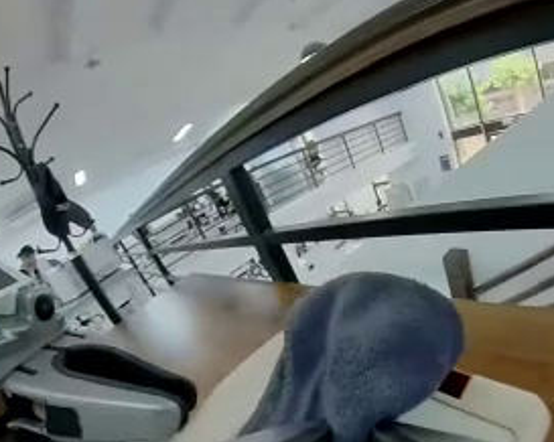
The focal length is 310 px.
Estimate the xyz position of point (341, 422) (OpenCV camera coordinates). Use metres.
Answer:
(0.019, 0.066, 0.086)

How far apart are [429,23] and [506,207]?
0.629 ft

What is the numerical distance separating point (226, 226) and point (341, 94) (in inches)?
222.98

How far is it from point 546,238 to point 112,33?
5837 millimetres

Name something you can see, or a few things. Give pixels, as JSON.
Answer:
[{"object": "dark blue cloth", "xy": [364, 335]}]

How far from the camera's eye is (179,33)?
4808 millimetres

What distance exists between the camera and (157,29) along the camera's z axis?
181.38 inches

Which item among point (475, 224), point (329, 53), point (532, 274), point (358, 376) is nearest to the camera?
point (358, 376)

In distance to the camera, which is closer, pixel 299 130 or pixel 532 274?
pixel 299 130

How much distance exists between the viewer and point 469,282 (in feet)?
6.676

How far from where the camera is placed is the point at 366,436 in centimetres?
8.3

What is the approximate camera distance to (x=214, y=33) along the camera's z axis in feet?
16.501

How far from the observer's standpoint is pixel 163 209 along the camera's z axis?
124.7 cm

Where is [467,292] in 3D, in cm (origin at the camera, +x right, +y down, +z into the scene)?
(149.2, 54.3, 206.4)

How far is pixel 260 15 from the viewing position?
5.090 metres

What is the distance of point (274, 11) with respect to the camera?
5110 millimetres

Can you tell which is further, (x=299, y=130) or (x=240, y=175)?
(x=240, y=175)

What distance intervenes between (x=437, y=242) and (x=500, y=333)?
2331 millimetres
